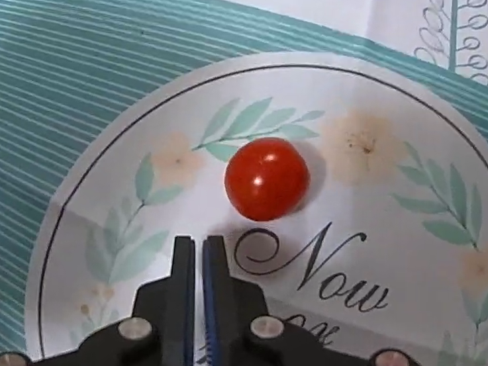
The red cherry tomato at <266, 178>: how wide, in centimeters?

2.8cm

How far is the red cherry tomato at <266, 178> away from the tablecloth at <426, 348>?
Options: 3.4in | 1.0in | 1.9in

3.4in

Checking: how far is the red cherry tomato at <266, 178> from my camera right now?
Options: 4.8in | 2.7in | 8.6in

4.8in

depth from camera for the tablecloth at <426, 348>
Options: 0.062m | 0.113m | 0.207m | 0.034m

0.113m

